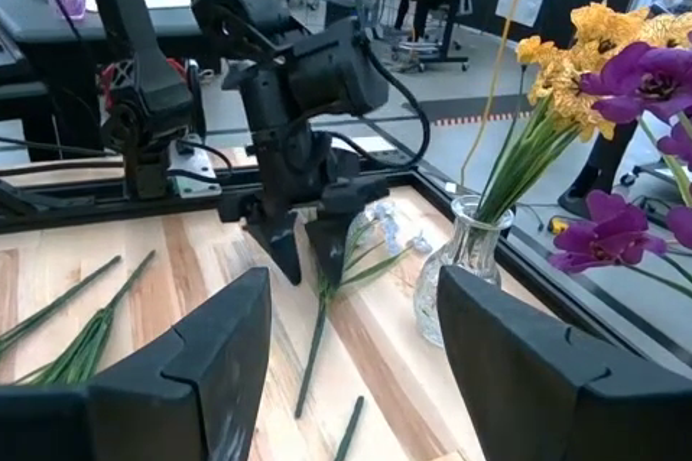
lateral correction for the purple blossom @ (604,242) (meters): 0.091 right
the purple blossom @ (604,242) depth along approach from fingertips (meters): 0.050
